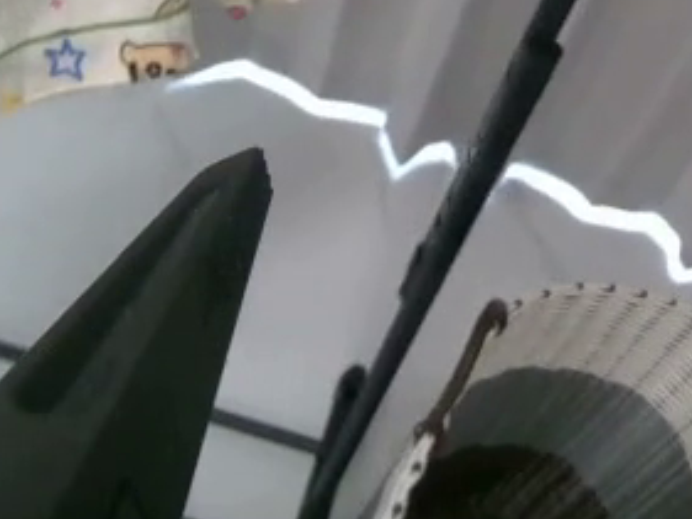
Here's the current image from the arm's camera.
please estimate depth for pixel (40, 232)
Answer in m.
Roughly 1.220 m from the viewpoint.
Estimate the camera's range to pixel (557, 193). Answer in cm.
150.0 cm, roughly.
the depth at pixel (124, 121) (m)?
It's about 1.379 m away.
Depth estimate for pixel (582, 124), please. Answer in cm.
It's 139.1 cm away.
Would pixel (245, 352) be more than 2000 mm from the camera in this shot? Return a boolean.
false
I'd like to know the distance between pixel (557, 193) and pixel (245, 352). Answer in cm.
That's roughly 67.9 cm.
